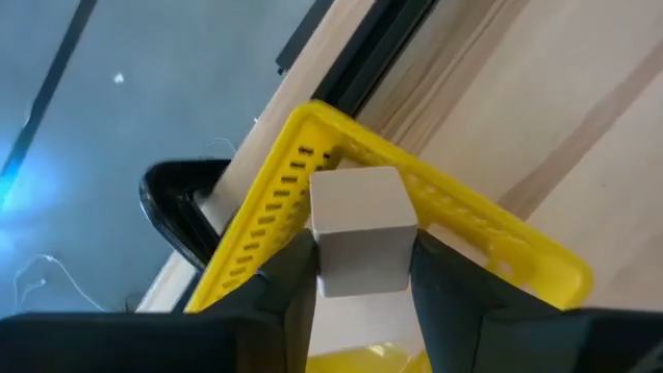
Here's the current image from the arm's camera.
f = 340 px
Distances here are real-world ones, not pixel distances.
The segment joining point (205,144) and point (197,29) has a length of 38.4 centimetres.
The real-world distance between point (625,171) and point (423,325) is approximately 12.8 centimetres.
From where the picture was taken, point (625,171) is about 14.6 centimetres away.
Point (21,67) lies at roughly 137.6 centimetres from the camera.
